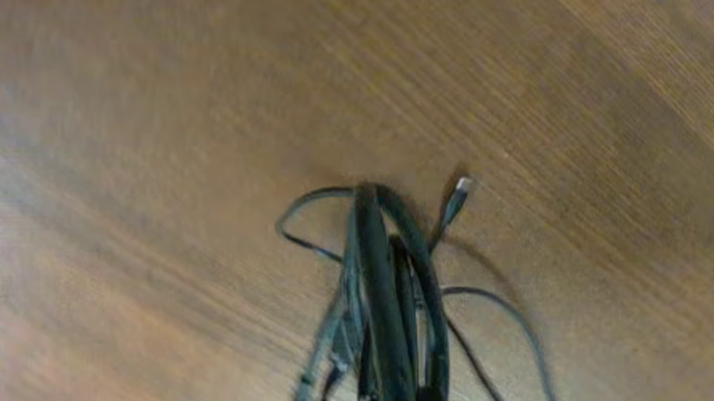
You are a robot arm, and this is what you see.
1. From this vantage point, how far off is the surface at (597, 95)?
It's roughly 29.0 centimeters from the lens.
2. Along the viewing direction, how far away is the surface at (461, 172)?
It's roughly 29.7 centimeters from the lens.
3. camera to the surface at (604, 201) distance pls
30.2 centimeters.
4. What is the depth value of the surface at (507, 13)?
Looks like 28.2 centimeters.
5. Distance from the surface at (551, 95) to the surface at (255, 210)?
Roughly 17.9 centimeters.
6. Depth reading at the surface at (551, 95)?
Estimated at 29.0 centimeters.
